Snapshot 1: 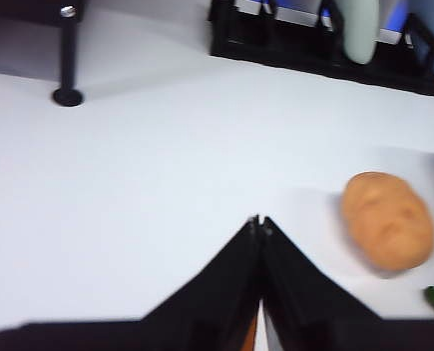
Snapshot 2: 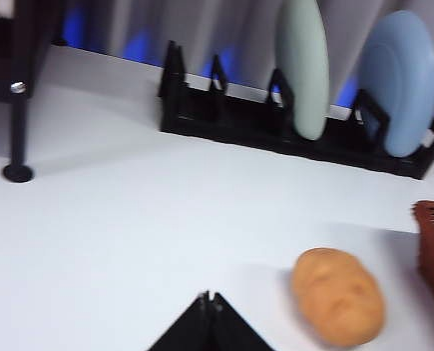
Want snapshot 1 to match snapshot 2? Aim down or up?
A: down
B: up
B: up

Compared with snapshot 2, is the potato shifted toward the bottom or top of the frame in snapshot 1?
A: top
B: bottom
A: top

